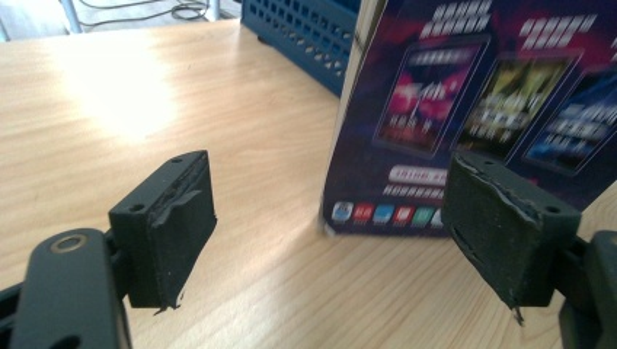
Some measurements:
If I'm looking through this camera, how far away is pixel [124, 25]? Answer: 64.8 inches
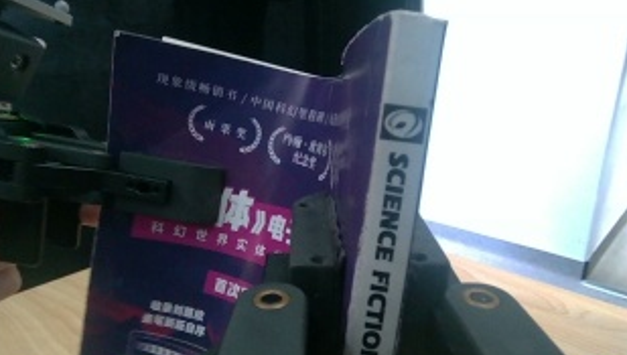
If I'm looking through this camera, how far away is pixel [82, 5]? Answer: 44.2 inches
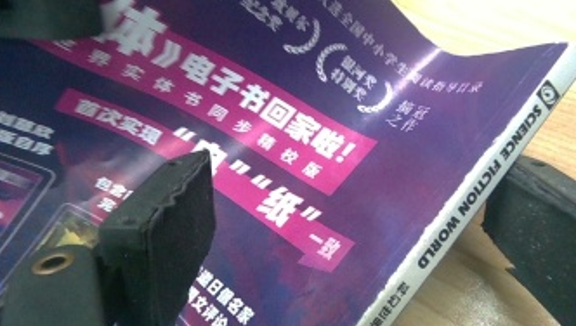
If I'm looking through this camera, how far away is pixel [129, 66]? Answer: 4.5 inches
